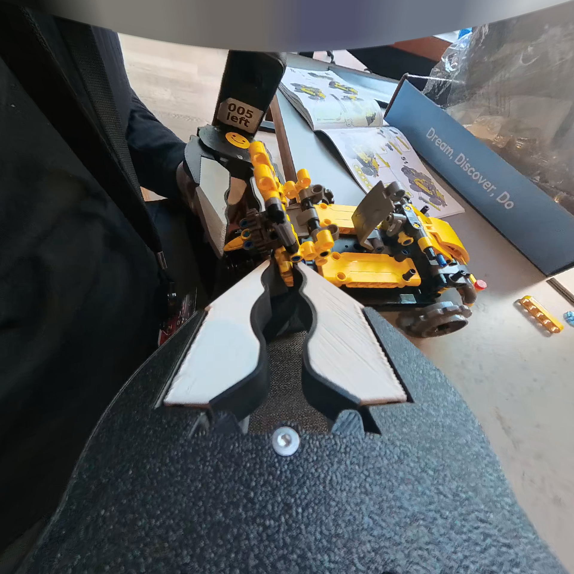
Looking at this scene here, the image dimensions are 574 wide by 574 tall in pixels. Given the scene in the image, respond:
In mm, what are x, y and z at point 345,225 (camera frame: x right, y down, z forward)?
(44, -46, 180)

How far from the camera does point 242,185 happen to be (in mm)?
245

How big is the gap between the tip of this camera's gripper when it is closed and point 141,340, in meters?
0.136

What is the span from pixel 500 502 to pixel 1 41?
0.188m

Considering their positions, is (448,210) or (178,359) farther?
(448,210)

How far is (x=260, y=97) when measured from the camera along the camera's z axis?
0.218 metres

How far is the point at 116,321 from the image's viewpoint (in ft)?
0.537

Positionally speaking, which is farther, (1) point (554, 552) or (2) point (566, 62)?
(2) point (566, 62)

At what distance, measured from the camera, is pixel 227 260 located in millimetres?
171

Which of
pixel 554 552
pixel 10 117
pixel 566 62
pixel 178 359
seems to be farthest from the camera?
pixel 566 62

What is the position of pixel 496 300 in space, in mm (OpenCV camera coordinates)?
(202, 13, 233)

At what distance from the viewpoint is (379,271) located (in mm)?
167

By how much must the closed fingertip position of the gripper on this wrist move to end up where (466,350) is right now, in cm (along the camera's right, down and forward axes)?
(14.5, 6.5, 4.1)

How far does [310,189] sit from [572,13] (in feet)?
1.211

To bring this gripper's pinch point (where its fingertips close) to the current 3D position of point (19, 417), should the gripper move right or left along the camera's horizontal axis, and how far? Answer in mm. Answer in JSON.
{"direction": "left", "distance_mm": 134}

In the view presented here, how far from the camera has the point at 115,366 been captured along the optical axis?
0.556ft

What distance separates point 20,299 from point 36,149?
7.2 centimetres

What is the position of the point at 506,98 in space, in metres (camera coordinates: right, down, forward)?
(0.275, -0.236, 0.302)

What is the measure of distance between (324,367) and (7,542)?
210mm

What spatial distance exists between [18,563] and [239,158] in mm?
319

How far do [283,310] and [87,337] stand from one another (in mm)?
121

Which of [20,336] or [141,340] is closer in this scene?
[20,336]

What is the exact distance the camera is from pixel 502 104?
303mm

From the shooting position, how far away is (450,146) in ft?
1.030

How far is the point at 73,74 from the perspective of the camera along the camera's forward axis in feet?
0.421

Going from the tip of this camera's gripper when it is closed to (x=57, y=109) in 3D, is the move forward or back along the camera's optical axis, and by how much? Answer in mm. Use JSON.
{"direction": "back", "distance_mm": 59}

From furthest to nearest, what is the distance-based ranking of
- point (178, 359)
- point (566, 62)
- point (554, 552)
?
point (566, 62) > point (554, 552) > point (178, 359)
